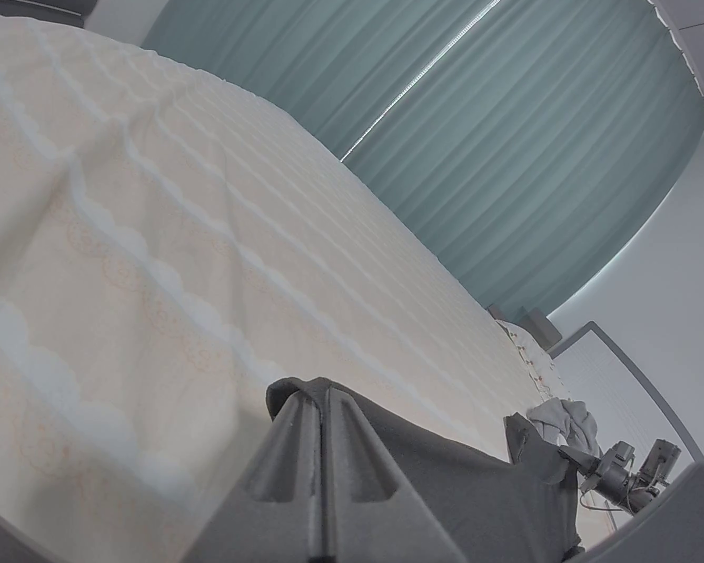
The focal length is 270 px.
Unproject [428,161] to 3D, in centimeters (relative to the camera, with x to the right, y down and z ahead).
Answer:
(42.2, -63.2, 137.3)

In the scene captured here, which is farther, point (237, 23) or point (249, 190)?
point (237, 23)

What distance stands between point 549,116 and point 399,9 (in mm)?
991

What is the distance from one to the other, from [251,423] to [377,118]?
1506mm

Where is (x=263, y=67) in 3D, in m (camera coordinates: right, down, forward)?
(-0.470, -1.195, 1.200)

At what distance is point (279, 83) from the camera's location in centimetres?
123.8

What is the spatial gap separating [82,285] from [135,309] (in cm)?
2.7

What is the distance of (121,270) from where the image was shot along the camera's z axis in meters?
0.108

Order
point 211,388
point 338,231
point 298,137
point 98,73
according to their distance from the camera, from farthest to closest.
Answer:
point 298,137 → point 338,231 → point 98,73 → point 211,388

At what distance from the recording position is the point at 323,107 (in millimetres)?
1287

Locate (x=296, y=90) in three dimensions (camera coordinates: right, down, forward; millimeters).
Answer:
(-282, -1034, 1254)

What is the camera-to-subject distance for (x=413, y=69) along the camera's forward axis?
3.821 ft

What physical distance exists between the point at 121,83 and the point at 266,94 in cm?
136.7

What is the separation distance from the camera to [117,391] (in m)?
0.079

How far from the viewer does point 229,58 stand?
1.181m

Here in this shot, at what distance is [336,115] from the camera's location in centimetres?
130.0

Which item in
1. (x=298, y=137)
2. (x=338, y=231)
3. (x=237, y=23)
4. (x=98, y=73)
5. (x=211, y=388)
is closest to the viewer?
(x=211, y=388)

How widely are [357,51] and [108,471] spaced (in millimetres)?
1668

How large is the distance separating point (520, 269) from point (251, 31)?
2166mm

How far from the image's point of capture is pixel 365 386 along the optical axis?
208mm

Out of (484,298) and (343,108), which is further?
(484,298)

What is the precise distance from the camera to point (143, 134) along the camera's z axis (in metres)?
0.183

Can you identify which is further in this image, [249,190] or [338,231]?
[338,231]
